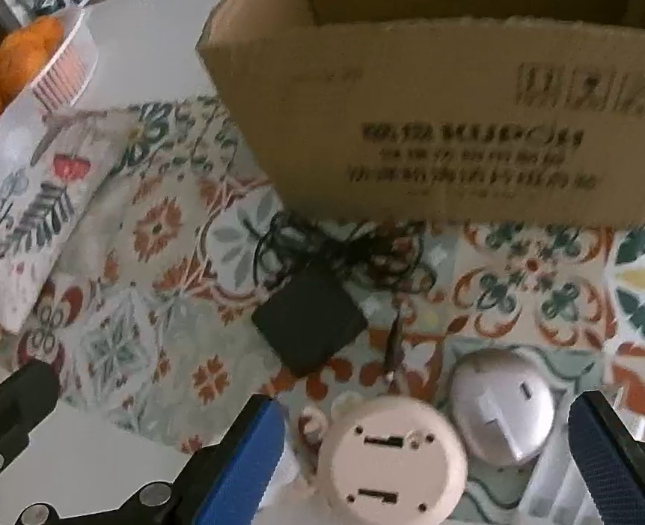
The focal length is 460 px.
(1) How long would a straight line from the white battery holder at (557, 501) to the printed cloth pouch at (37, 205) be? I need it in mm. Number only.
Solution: 434
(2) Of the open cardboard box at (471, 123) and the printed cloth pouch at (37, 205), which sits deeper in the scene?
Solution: printed cloth pouch
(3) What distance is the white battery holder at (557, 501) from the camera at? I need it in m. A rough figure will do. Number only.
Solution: 0.18
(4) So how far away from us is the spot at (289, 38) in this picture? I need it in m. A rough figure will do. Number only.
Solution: 0.17
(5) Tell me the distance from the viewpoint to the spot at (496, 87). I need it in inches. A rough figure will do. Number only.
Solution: 6
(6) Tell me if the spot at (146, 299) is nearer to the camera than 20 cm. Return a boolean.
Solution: False
